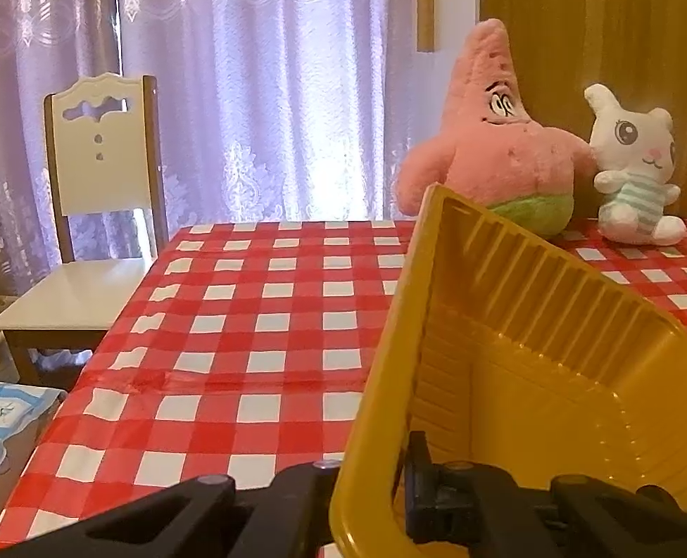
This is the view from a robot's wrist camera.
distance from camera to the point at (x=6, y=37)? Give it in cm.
126.5 cm
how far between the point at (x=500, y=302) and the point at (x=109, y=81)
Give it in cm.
135.1 cm
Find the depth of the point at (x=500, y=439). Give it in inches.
9.7 in
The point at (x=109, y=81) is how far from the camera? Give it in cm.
129.0 cm
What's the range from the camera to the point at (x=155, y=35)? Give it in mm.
1298 mm
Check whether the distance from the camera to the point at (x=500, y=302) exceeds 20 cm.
yes
